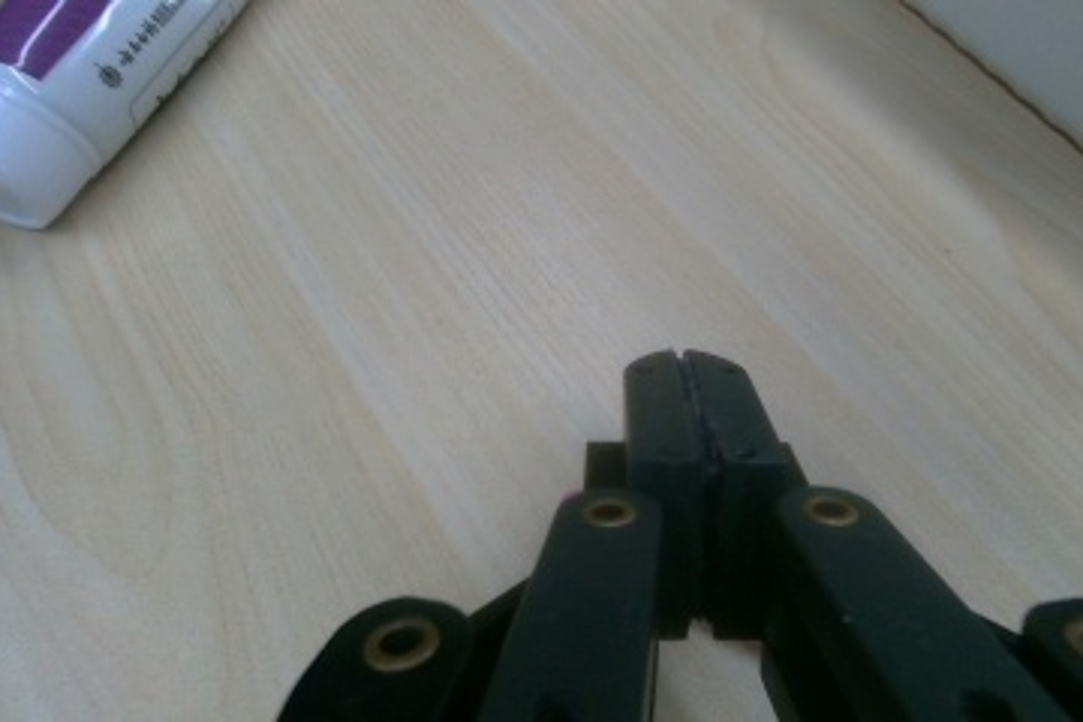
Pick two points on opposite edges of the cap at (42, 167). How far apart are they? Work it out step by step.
True size ≈ 2.6 cm
Edges: (42, 106), (42, 227)
Apparent size = 227 − 106 = 121 px
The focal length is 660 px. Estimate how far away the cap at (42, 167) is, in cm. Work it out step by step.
Distance = focal length × true size ÷ apparent size = 660 × 2.6 ÷ 121 = 14.2 cm
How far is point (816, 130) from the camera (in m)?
0.170
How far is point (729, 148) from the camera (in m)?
0.167
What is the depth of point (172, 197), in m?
0.157
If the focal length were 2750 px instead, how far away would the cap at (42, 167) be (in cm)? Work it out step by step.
Distance = focal length × true size ÷ apparent size = 2750 × 2.6 ÷ 121 = 59.1 cm
